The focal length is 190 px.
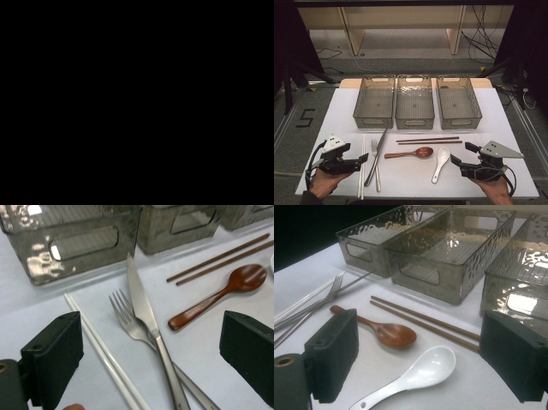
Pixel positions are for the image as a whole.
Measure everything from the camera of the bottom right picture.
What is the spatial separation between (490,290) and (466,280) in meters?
0.053

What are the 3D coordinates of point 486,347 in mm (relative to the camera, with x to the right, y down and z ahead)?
(38, 20, 95)

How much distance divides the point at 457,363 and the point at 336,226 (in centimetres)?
81.3

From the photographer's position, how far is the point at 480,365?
22.8cm

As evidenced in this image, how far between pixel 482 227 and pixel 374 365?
0.413 meters

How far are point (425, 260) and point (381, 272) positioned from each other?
0.437ft

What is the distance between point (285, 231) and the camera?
28.46 inches

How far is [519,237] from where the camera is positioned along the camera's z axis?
353mm

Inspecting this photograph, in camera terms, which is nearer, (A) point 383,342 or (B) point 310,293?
(A) point 383,342

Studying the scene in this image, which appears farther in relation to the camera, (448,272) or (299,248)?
(299,248)

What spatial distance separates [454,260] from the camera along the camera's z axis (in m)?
0.421

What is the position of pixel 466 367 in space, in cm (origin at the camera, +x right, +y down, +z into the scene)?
(6.7, 7.3, 22.9)

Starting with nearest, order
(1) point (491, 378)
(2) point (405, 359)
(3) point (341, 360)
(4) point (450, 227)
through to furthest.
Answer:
(3) point (341, 360), (1) point (491, 378), (2) point (405, 359), (4) point (450, 227)

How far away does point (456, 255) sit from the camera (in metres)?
0.438

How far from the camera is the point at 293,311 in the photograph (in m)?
0.351

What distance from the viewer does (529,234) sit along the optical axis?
0.407 metres

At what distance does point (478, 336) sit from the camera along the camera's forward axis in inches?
10.22
